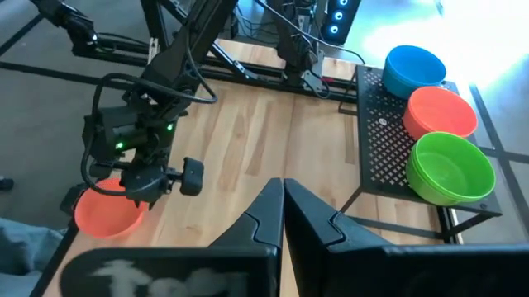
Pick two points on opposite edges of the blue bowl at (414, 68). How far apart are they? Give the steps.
Actual size ≈ 12.4 cm
Edges: (382, 81), (437, 57)
Size in the image = √((437 - 382)² + (81 - 57)²) = 60 px
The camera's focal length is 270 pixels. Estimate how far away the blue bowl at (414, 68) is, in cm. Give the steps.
Depth = focal length × actual size / size in the image = 270 × 12.4 / 60 = 55.8 cm
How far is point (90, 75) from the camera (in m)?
1.917
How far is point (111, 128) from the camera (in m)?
0.355
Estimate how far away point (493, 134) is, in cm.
190.8
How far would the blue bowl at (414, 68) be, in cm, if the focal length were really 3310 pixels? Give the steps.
Depth = focal length × actual size / size in the image = 3310 × 12.4 / 60 = 684.1 cm
